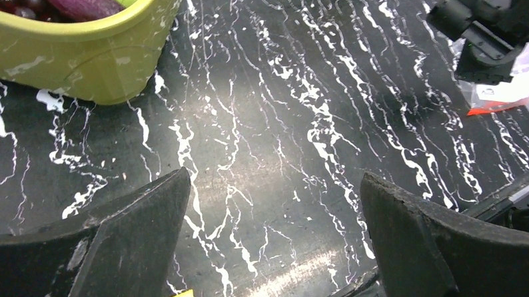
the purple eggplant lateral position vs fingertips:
18.6 cm to the left
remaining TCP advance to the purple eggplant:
19.7 cm
